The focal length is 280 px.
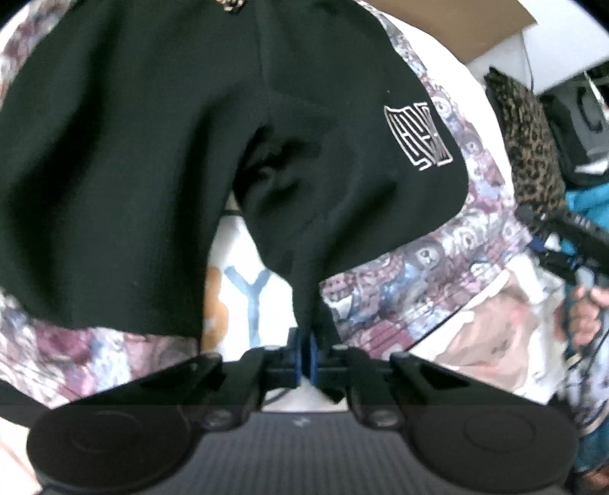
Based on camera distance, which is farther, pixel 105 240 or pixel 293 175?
pixel 293 175

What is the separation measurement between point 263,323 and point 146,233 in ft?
0.279

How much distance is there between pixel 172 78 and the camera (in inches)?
5.50

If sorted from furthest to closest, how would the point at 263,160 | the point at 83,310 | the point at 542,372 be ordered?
the point at 542,372 → the point at 263,160 → the point at 83,310

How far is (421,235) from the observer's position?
0.708 feet

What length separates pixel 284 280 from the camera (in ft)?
0.571

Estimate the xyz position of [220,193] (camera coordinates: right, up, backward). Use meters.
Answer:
(-0.051, 0.046, -0.158)

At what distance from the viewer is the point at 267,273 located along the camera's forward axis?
0.566 feet

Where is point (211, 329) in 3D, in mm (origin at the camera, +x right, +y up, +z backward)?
(-55, -33, -156)

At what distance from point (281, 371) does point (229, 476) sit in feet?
0.195

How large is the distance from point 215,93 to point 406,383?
0.183 meters

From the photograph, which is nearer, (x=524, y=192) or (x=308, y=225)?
(x=308, y=225)

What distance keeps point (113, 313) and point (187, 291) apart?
0.045 meters

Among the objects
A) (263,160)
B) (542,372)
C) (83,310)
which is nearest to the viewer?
(83,310)

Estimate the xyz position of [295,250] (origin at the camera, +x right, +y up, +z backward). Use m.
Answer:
(-0.007, 0.013, -0.173)

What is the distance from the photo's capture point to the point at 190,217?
0.488ft

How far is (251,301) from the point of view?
166 mm

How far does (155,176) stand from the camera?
134 mm

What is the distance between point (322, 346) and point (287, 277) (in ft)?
0.209

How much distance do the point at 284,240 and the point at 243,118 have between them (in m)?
0.083

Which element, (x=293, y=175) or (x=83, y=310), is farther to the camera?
(x=293, y=175)

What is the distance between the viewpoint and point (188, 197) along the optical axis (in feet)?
0.481

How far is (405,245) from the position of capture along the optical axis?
8.23 inches
